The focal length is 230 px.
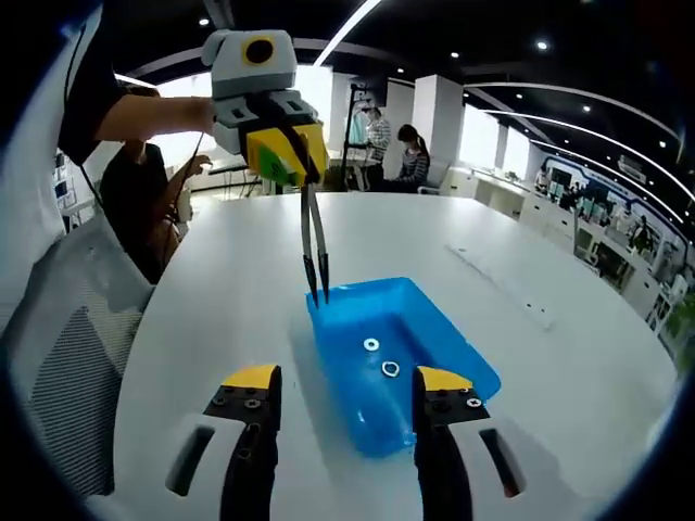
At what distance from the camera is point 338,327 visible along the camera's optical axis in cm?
25.4

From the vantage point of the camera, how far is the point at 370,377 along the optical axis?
0.669 feet

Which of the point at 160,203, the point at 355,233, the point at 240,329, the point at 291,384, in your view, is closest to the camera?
the point at 291,384

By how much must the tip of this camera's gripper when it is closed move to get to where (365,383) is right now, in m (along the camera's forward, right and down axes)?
(0.071, 0.012, 0.049)

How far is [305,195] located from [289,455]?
191 millimetres

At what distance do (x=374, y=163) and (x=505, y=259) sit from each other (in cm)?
211.8

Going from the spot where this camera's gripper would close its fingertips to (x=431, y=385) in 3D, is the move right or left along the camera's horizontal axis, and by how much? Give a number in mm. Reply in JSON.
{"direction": "right", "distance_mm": 32}

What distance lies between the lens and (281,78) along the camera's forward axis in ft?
0.49

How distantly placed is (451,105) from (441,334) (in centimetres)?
461.3

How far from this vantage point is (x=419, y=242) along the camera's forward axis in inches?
19.27

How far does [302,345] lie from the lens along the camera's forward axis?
23.4 cm

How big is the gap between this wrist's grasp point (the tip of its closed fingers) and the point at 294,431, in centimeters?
9.2

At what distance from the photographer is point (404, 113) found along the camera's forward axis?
3.63 m

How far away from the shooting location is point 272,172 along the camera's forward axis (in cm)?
12.2

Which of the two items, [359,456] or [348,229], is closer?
[359,456]

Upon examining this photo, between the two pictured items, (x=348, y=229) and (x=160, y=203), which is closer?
(x=348, y=229)

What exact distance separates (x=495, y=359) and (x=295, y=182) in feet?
0.92

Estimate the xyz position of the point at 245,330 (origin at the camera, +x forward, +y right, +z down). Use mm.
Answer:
(241, -119, 75)

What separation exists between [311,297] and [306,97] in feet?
13.99

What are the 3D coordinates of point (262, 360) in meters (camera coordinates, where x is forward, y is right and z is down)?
(0.209, -0.088, 0.097)

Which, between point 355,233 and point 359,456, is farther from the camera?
point 355,233

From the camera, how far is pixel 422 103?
3.33 metres

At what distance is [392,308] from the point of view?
0.28 meters

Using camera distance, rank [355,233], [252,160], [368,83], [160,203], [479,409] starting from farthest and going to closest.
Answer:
[368,83] > [160,203] > [355,233] > [252,160] > [479,409]

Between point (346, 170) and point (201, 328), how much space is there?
7.528ft

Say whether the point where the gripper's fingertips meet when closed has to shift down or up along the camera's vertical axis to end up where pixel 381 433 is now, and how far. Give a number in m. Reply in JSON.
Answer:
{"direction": "down", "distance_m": 0.078}

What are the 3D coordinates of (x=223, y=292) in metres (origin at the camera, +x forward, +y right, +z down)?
(0.294, -0.180, 0.038)
